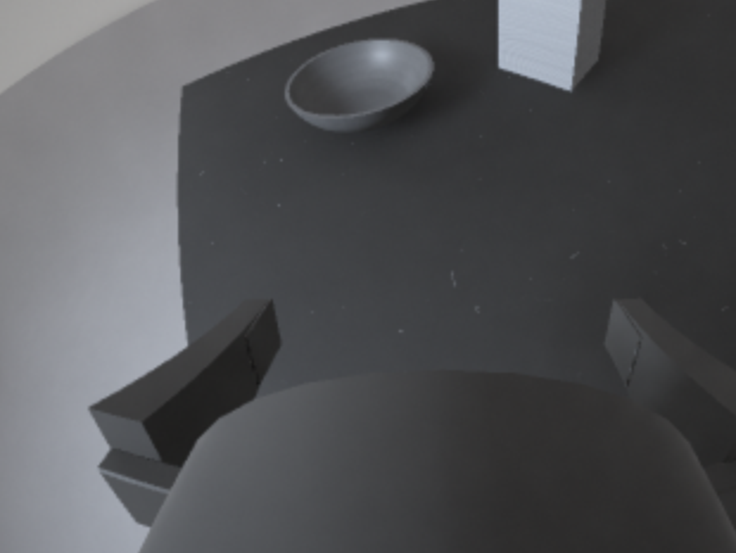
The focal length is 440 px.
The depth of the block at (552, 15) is 23.3 centimetres.
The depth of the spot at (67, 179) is 179.7 centimetres.
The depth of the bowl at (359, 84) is 31.1 centimetres.
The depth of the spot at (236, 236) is 25.5 centimetres.
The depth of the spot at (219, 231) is 26.1 centimetres.
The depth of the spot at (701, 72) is 25.9 centimetres.
